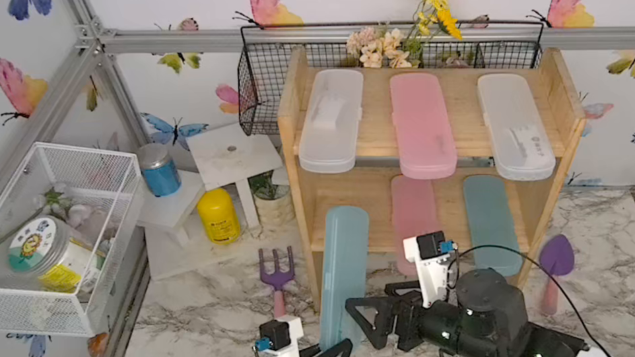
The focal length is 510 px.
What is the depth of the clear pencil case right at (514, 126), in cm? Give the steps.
Endpoints: (487, 133), (542, 120)
True size ~ 7.8 cm
Apparent size = sqrt((542 - 487)**2 + (133 - 120)**2) = 57 px
Distance from the camera = focal length * true size / apparent size = 510 * 7.8 / 57 = 69.8 cm
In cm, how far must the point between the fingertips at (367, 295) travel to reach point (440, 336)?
13.4
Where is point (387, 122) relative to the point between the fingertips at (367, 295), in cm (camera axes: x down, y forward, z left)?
-24.3, 0.0, -2.8
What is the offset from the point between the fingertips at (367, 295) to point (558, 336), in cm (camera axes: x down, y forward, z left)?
3.1, -14.0, -22.0
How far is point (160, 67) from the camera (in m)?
1.023
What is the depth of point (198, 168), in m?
0.956
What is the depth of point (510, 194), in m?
0.935
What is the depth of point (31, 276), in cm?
64.2
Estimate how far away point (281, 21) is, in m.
0.958
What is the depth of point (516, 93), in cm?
75.3
